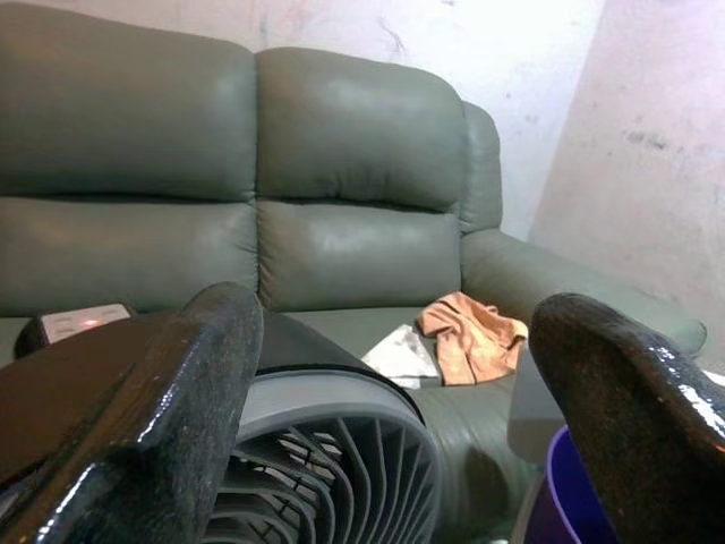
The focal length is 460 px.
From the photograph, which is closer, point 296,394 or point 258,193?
point 296,394

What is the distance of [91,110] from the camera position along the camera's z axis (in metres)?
0.834

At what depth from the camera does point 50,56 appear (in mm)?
823

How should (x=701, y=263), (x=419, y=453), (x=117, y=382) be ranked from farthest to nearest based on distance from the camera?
(x=701, y=263), (x=419, y=453), (x=117, y=382)

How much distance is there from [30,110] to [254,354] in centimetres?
96.8

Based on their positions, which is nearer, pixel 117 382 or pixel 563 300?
pixel 117 382

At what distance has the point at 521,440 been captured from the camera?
0.634m

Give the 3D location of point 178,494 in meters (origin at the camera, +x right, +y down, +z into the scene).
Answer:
(-0.026, 0.031, 0.064)

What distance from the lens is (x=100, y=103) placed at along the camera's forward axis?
2.747 ft

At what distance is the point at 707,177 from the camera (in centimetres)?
111.5

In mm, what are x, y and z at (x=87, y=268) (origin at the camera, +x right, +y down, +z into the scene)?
(-514, -4, 840)

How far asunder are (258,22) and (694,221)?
117.9cm

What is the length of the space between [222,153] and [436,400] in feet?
2.049

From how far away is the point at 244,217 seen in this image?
966 mm

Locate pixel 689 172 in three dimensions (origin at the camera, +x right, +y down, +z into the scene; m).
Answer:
(0.818, -0.247, 1.154)

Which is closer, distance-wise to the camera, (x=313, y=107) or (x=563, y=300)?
(x=563, y=300)

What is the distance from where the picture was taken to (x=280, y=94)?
947mm

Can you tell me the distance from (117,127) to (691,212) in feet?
4.332

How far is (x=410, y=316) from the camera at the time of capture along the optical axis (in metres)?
1.018

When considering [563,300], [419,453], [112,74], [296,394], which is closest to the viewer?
[563,300]

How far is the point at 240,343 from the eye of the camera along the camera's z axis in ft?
0.286

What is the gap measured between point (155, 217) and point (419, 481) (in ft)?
2.686

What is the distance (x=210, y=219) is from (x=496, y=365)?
640 mm
